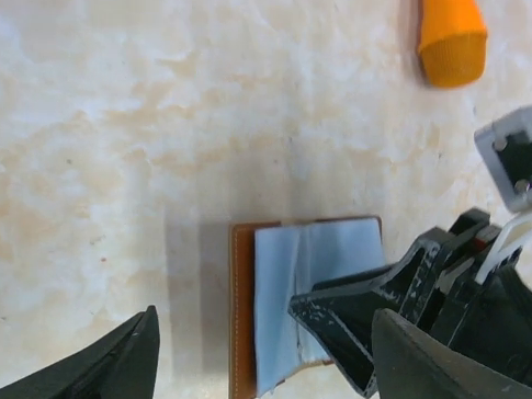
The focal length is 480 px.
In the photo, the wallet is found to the right of the gripper.
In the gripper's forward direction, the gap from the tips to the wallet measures 0.119 meters.
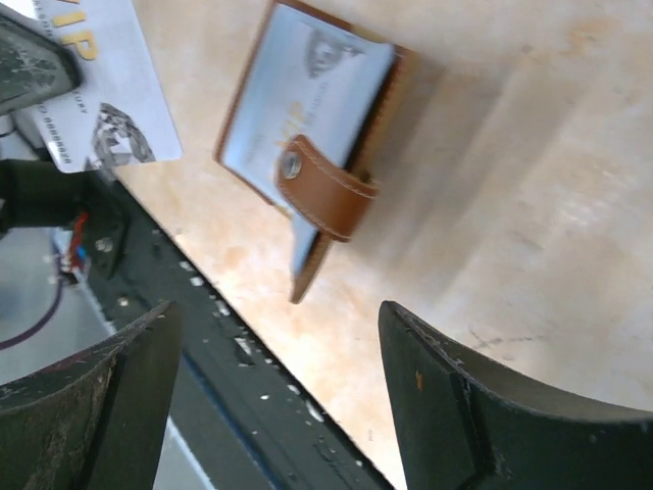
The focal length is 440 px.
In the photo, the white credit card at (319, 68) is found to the right of the gripper.
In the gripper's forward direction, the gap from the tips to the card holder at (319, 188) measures 0.028 meters.
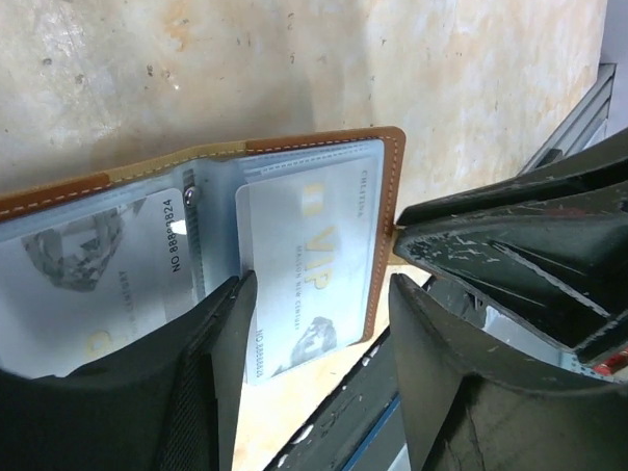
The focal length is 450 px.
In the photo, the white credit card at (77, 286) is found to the left of the gripper.
